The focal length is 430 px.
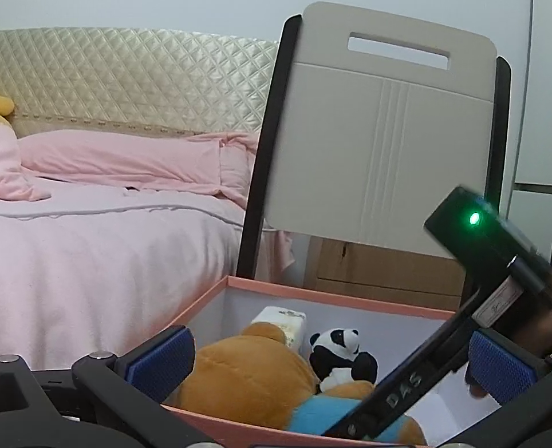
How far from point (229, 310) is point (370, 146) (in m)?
0.281

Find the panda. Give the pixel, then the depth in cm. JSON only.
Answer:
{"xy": [343, 348], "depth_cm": 46.8}

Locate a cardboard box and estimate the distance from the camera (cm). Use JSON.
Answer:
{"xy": [381, 268], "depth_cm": 99.1}

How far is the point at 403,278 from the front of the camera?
996 mm

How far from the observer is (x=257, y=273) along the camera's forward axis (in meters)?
0.827

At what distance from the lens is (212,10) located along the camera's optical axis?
53.29 inches

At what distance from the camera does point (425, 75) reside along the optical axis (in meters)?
0.550

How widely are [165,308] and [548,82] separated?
140.2 centimetres

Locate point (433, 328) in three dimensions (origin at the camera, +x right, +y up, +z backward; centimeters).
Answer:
(19.4, -13.1, -49.8)

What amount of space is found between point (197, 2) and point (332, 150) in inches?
43.46

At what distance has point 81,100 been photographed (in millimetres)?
1292

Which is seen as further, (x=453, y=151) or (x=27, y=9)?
(x=27, y=9)

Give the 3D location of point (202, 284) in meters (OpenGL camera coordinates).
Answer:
(-0.078, -0.063, -0.446)

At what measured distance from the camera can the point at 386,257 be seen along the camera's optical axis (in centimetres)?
98.7

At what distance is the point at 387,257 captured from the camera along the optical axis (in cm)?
98.7

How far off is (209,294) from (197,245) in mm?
87

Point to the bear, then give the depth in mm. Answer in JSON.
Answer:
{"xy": [249, 376], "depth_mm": 296}

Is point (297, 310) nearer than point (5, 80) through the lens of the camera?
Yes

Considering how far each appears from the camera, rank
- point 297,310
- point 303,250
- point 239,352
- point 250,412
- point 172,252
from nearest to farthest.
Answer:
point 250,412 → point 239,352 → point 172,252 → point 297,310 → point 303,250

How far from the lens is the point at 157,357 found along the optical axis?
0.116m
